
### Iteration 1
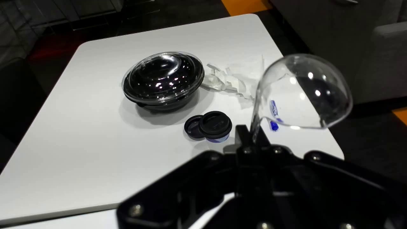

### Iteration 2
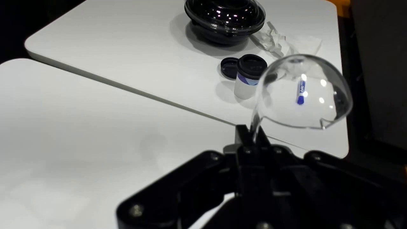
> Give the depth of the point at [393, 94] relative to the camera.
About 52.5 inches
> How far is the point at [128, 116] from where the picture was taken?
About 21.1 inches
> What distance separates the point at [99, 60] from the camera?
About 24.7 inches
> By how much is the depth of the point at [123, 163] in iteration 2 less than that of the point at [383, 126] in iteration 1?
35.6 inches
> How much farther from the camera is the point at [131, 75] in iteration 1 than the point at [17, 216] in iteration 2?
12.0 inches
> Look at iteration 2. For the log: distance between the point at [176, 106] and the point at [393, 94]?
About 54.4 inches
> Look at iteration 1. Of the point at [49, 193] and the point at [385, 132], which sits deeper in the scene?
The point at [385, 132]
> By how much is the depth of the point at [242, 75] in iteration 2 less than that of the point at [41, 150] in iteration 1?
4.9 inches
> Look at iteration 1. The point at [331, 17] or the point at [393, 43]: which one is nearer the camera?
The point at [393, 43]
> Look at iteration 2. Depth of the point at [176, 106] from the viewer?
About 22.6 inches
